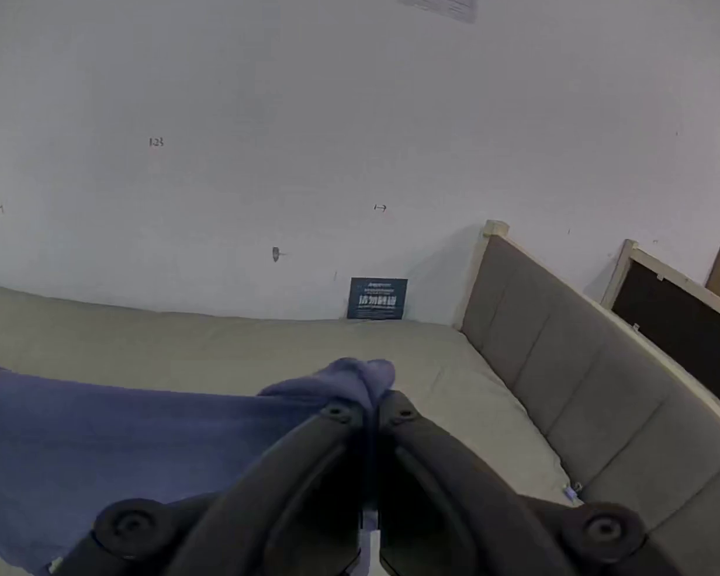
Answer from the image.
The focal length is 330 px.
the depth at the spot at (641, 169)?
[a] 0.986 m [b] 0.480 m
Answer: a
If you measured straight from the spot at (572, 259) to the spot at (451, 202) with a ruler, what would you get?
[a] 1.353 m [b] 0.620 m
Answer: b
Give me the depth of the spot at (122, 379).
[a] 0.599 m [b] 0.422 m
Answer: a
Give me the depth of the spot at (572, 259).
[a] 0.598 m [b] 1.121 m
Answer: b
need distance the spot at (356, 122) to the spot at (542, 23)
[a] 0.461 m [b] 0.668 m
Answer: b
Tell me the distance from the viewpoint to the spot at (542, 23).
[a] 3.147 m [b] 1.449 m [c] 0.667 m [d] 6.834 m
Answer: c
